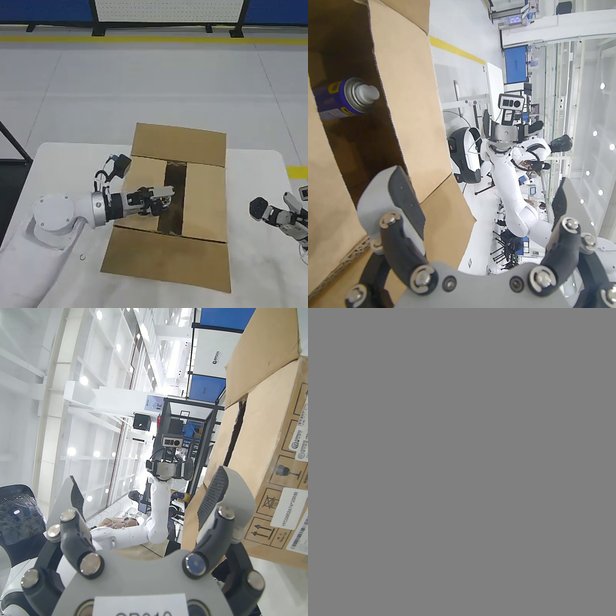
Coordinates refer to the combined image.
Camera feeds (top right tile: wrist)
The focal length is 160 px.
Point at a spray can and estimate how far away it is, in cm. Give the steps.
Position in the image: (343, 98)
Edge pixels: (343, 79), (352, 116)
Apparent size = sqrt((352 - 343)^2 + (116 - 79)^2) = 38 px
True size: about 4.4 cm
Depth = focal length * true size / apparent size = 160 * 4.4 / 38 = 18.5 cm
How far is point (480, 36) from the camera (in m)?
3.485
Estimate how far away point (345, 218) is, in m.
0.134
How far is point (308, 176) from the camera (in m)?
0.107
